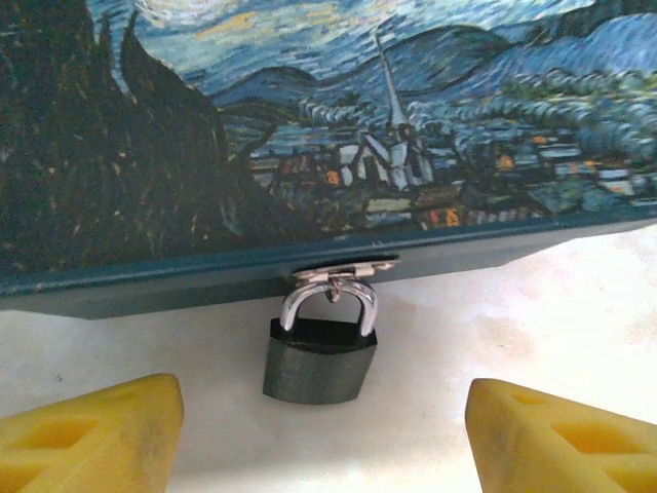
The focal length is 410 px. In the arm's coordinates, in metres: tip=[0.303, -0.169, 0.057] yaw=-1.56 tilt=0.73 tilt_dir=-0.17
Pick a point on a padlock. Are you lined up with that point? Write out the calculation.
Padlock: pixel (320, 354)
Spot straight below the gripper: (310, 388)
Offset right in the image ≈ 0.002 m
Offset up in the image ≈ 0.010 m
Image right, in the arm's axes = (cos(yaw), sin(yaw)) = (cos(-1.56), sin(-1.56)) = (0.011, -1.000)
Image up, in the arm's axes = (-sin(yaw), cos(yaw)) = (1.000, 0.011)
Move = offset right * image right + offset up * image up = 0.002 * (0.011, -1.000) + 0.010 * (1.000, 0.011) = (0.010, -0.002) m
Target = tip + move = (0.303, -0.169) + (0.010, -0.002) = (0.313, -0.171) m
Distance to move = sqrt(0.010^2 + (-0.002)^2) = 0.010 m
Lined up (within 0.02 m)? 0.010 < 0.02, so yes
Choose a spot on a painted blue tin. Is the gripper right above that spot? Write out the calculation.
Painted blue tin: pixel (308, 133)
Spot straight below the gripper: (310, 388)
Offset right in the image ≈ -0.008 m
Offset up in the image ≈ 0.051 m
Image right, in the arm's axes = (cos(yaw), sin(yaw)) = (cos(-1.56), sin(-1.56)) = (0.011, -1.000)
Image up, in the arm's axes = (-sin(yaw), cos(yaw)) = (1.000, 0.011)
Move = offset right * image right + offset up * image up = -0.008 * (0.011, -1.000) + 0.051 * (1.000, 0.011) = (0.051, 0.009) m
Target = tip + move = (0.303, -0.169) + (0.051, 0.009) = (0.354, -0.160) m
Distance to move = sqrt(0.051^2 + 0.009^2) = 0.052 m
Lined up (within 0.02 m)? 0.052 >= 0.02, so no
